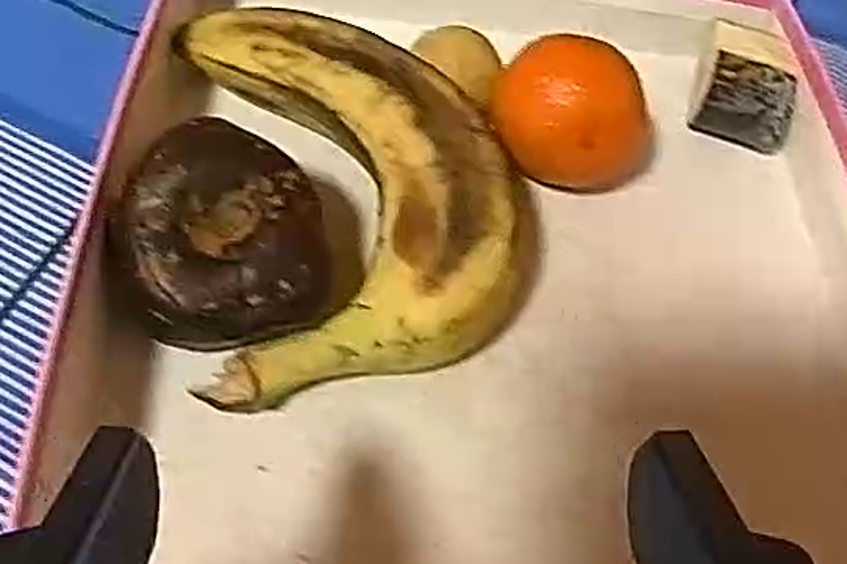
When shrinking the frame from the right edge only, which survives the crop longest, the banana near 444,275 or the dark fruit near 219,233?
the dark fruit
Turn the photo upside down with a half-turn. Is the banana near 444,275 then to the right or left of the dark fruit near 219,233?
left
